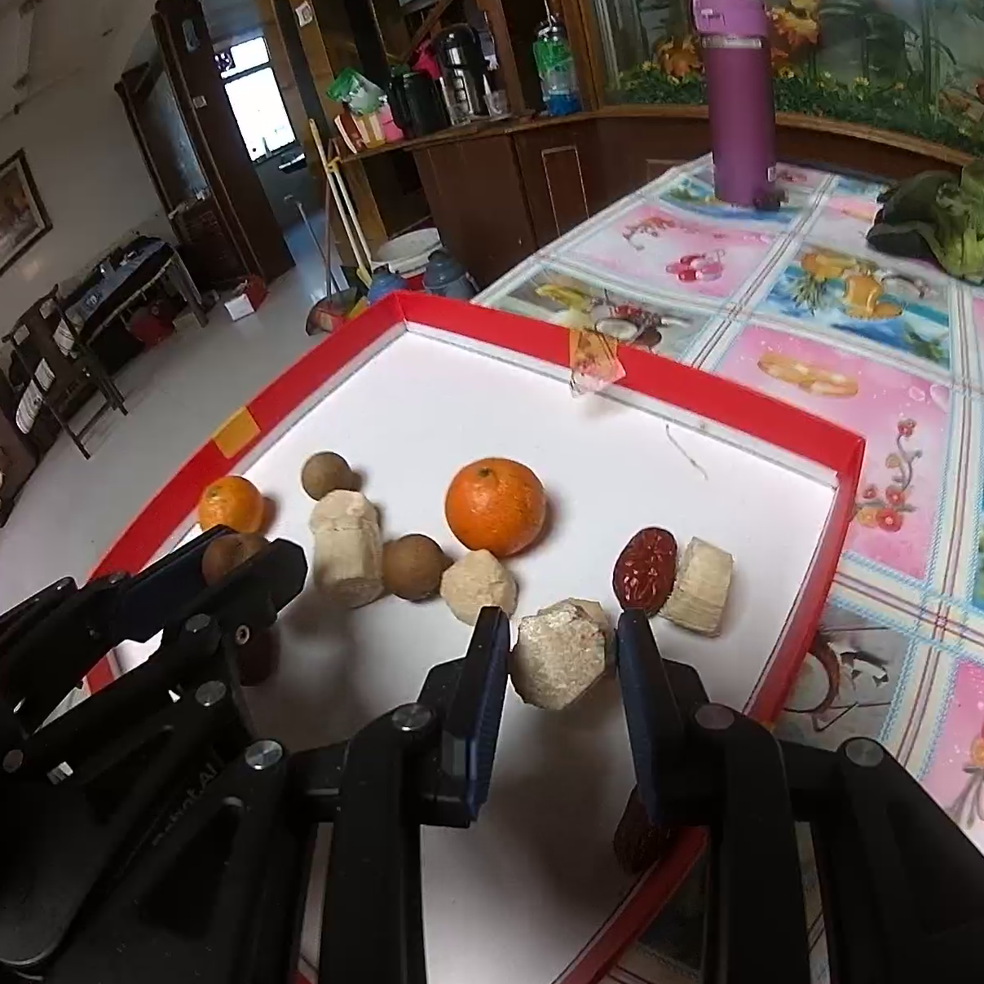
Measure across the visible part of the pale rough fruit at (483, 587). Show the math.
Actual size ~ 2.2 cm
Edge pixels: (452, 612), (506, 570)
Apparent size = sqrt((506 - 452)**2 + (612 - 570)**2) = 68 px
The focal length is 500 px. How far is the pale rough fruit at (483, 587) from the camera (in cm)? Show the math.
Depth = focal length * actual size / apparent size = 500 * 2.2 / 68 = 16.2 cm
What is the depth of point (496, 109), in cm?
120.5
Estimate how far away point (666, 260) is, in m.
0.319
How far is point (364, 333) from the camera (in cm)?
25.6
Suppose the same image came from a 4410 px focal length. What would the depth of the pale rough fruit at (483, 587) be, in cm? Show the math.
Depth = focal length * actual size / apparent size = 4410 * 2.2 / 68 = 142.7 cm
